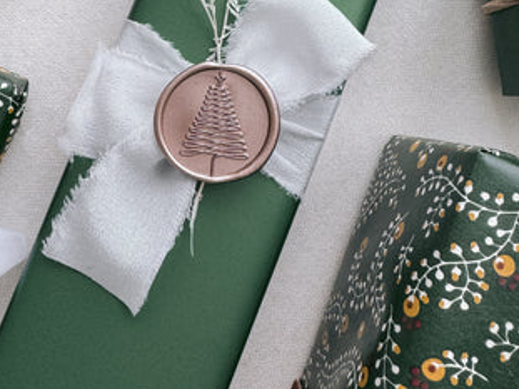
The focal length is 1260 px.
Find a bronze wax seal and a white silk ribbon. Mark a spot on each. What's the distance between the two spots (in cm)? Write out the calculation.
Bronze wax seal: pixel (217, 122), depth ≈ 27.6 cm
White silk ribbon: pixel (134, 159), depth ≈ 27.8 cm
Offset across the image ≈ 2.0 cm
Depth offset = 27.8 - 27.6 = 0.2 cm
Distance = sqrt(offset across the image^2 + depth offset^2) = sqrt(2.0^2 + 0.2^2) = 2.0 cm
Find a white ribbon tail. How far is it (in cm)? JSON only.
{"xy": [122, 219], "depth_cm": 27.8}
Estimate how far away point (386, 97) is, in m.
0.323
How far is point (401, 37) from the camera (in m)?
0.325
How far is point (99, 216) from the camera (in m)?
0.278
